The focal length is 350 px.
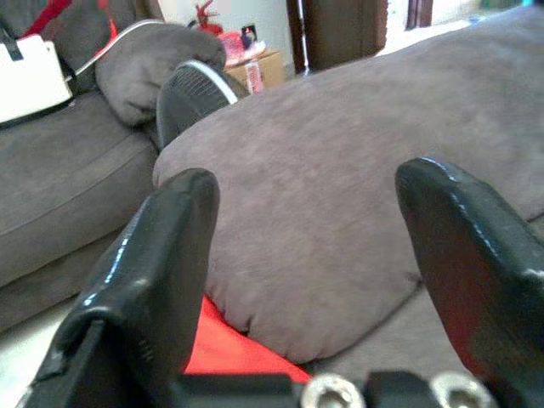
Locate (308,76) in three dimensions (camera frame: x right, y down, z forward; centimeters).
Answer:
(4.9, -14.3, 40.2)

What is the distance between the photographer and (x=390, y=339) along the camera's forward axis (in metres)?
0.28

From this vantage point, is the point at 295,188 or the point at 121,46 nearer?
the point at 295,188

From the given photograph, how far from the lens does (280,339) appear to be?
0.27m

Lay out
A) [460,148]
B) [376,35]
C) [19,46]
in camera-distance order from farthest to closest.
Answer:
[376,35] → [19,46] → [460,148]

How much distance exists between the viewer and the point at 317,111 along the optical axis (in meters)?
0.33

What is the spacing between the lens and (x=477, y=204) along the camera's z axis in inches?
2.66

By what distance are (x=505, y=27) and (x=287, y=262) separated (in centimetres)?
45.5

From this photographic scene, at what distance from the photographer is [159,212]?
0.07 m

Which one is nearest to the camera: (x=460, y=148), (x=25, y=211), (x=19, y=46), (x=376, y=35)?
(x=460, y=148)

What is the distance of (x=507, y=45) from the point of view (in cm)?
41.3

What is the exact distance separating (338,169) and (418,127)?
0.09 m

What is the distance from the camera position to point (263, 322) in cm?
26.6

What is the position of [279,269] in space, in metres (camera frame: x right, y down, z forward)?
(0.009, 0.054, 0.264)

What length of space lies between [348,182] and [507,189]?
0.539ft

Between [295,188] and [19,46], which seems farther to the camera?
[19,46]

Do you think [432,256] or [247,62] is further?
[247,62]

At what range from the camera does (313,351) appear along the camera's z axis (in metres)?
0.28

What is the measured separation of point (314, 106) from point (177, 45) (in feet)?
1.70

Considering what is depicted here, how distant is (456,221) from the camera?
0.07 meters

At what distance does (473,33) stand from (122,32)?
3.047 feet

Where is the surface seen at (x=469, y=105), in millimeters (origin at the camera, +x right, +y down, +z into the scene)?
(202, -92, 339)
